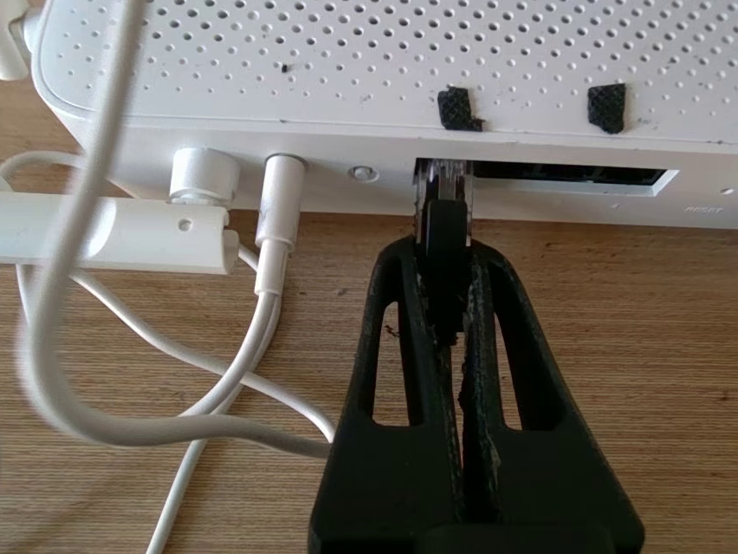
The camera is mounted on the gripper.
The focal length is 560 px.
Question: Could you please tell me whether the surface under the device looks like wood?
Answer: Yes, it does.

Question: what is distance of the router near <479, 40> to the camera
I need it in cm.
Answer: About 11.5 centimeters.

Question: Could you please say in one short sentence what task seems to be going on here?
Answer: The gripper seems to be plugging a clear connector into, or unplugging it from, a port on a white router.

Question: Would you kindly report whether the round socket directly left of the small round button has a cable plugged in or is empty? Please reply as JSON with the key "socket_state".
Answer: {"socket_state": "plugged in"}

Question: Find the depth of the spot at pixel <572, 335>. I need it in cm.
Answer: It's roughly 14.8 centimeters from the lens.

